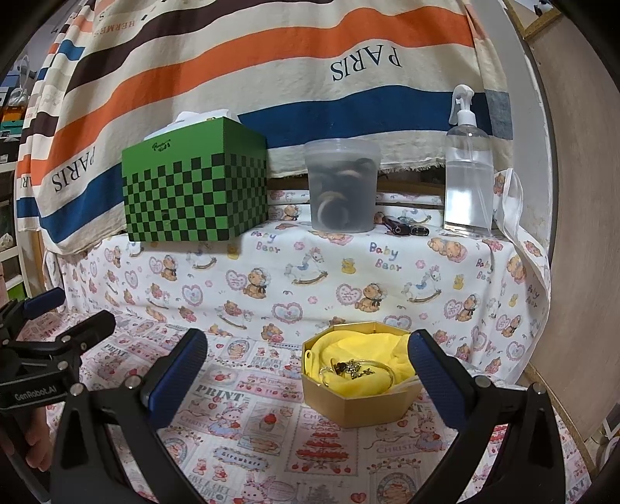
i need the depth for the teddy-bear cloth at (x=310, y=279) 26.3 cm
For this image, is pixel (x=396, y=444) less than 6 cm away from the camera? Answer yes or no. no
What's the distance between the green checkered tissue box at (x=194, y=194) and the teddy-bear cloth at (x=310, y=279)? 15.9 cm
Let me know the depth of pixel (x=383, y=347). 24.4 cm
What's the camera depth reading for the striped fabric marked PARIS at (x=271, y=70)? 26.2 cm
